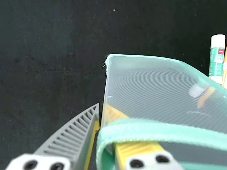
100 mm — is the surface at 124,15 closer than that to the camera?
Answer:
no
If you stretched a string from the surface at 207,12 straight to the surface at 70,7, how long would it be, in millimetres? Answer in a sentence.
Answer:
distance from the surface at 207,12 to the surface at 70,7 is roughly 223 mm
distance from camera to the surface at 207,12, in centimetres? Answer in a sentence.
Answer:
The camera is separated from the surface at 207,12 by 26.4 cm.
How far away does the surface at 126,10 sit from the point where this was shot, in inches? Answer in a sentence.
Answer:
Relative to the camera, the surface at 126,10 sits at a depth of 10.4 in.
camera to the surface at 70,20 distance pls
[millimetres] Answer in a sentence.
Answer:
From the viewpoint of this photo, the surface at 70,20 is 264 mm away.
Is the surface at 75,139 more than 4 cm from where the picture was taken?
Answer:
yes
